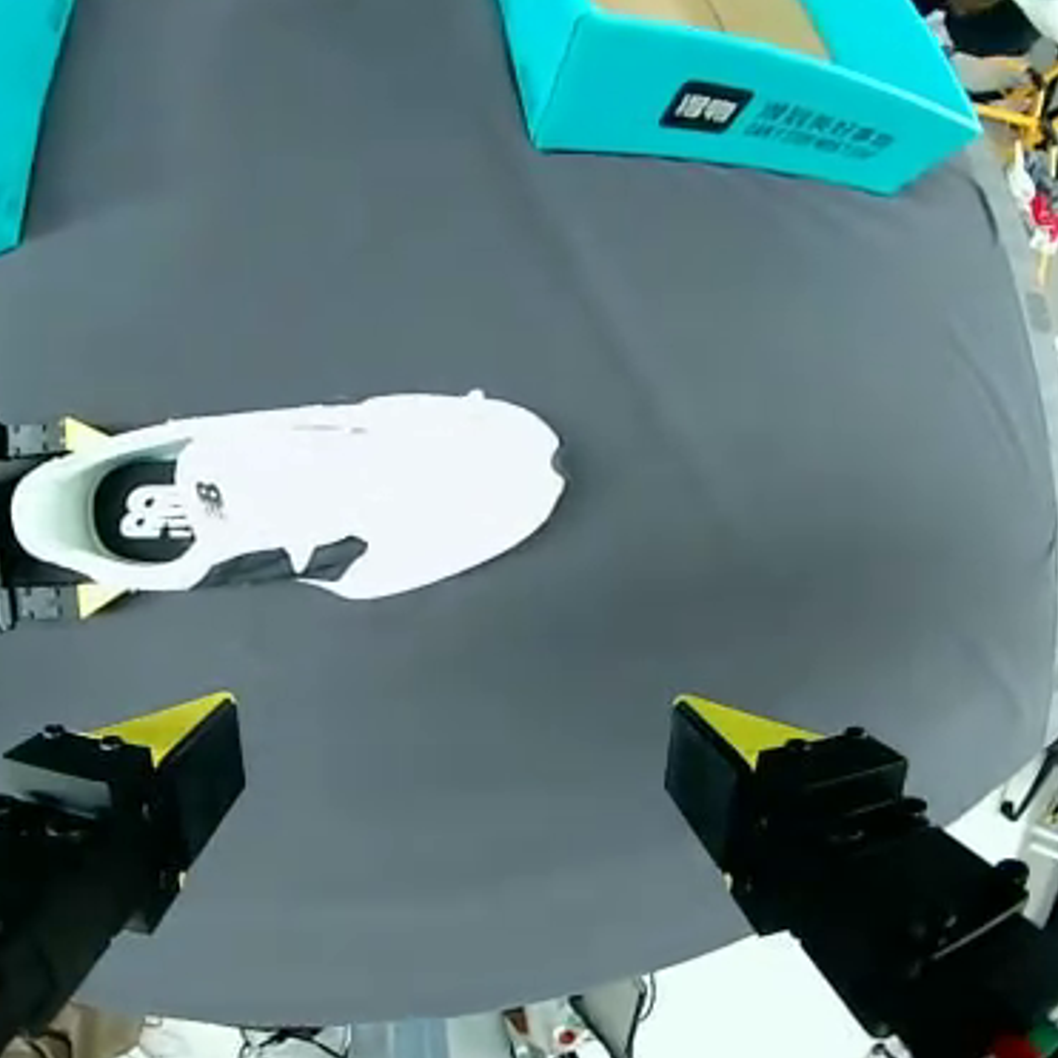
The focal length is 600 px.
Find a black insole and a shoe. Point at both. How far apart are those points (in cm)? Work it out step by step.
Black insole: at (158, 543), depth ~ 31.0 cm
Shoe: at (386, 497), depth ~ 29.3 cm
Difference across the image ~ 13.8 cm
Depth difference = 31.0 - 29.3 = 1.7 cm
Straight-line distance = sqrt(difference across the image**2 + depth difference**2) = sqrt(13.8**2 + 1.7**2) = 13.9 cm
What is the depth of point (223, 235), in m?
0.356
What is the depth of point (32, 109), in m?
0.326
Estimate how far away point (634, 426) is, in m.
0.377
